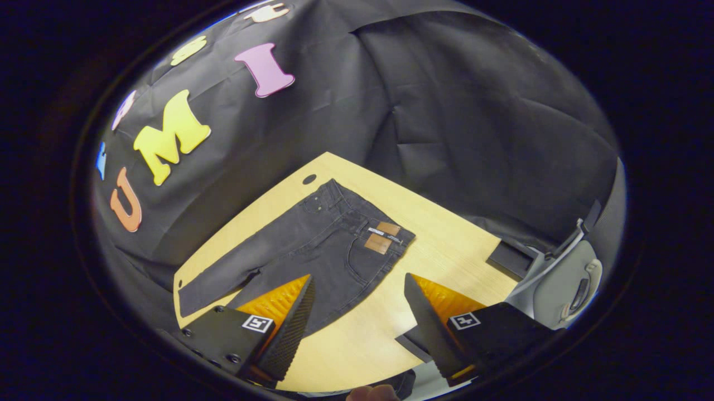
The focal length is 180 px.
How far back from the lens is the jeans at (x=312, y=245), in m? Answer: 0.339 meters
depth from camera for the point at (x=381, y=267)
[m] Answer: 0.253 meters
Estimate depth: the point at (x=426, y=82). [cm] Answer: 53.0 centimeters
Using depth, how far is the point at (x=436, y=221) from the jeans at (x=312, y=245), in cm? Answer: 24.9 centimeters
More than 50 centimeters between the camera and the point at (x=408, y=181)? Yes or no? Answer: yes
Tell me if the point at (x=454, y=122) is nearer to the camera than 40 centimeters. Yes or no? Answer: no
